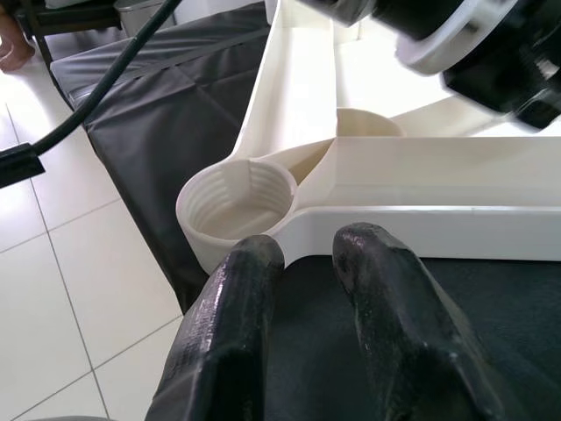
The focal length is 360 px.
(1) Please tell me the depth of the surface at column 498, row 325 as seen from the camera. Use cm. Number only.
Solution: 15.9
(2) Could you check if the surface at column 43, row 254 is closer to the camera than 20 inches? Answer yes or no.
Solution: No
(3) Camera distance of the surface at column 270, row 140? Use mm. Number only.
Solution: 273
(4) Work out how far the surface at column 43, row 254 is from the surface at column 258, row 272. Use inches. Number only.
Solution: 48.7
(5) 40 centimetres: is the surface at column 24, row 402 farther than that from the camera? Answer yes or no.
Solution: Yes
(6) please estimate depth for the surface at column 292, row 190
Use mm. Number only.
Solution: 170
